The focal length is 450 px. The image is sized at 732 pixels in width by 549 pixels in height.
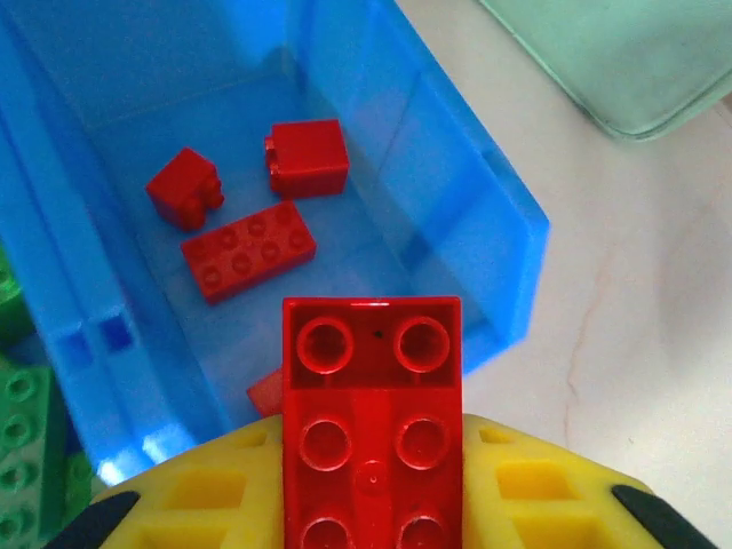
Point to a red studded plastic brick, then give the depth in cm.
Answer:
(372, 423), 6.9 cm

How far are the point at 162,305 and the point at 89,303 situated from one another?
8.4 centimetres

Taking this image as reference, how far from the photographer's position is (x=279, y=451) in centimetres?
7.5

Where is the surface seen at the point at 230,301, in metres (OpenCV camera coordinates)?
(-0.073, 0.015, 0.240)

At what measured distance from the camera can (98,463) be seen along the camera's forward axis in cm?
11.3

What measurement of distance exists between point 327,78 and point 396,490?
22.9 cm

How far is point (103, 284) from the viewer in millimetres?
128

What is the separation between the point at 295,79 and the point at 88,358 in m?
0.219

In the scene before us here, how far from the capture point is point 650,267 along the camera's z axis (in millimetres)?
308

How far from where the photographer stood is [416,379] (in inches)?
2.82

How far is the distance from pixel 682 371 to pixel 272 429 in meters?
0.301

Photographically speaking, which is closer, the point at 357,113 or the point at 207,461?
the point at 207,461

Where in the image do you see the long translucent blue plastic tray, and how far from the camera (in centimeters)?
[503,217], 17.2 centimeters

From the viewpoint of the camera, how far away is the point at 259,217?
0.238m

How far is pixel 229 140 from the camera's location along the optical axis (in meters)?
0.271

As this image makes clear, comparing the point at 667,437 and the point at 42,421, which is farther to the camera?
the point at 667,437

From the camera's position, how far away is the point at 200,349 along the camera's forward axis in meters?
0.229

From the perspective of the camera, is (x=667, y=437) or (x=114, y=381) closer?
(x=114, y=381)

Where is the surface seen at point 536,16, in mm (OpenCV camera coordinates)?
(124, -187, 323)
